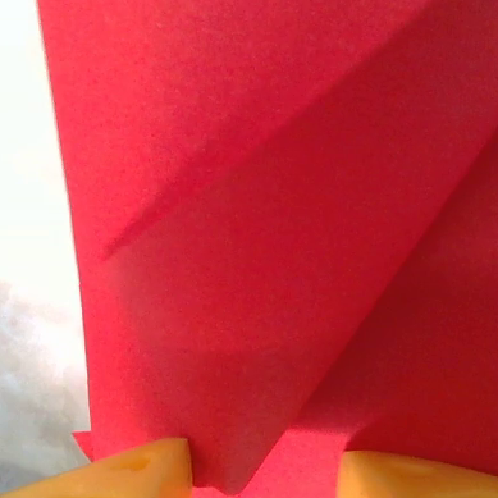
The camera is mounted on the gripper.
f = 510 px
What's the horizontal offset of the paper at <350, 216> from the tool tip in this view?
Right 0.009 metres.
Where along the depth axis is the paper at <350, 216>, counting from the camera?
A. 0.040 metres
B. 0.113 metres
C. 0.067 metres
C
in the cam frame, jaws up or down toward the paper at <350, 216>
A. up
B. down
A
